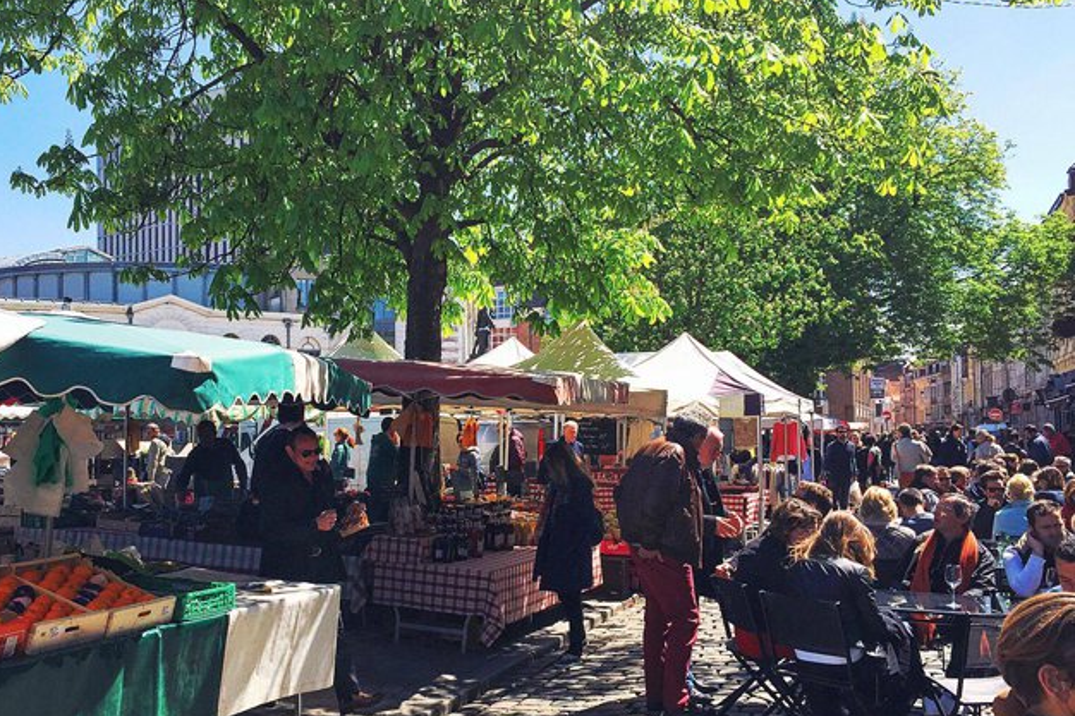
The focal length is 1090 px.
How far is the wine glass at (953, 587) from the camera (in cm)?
691.8
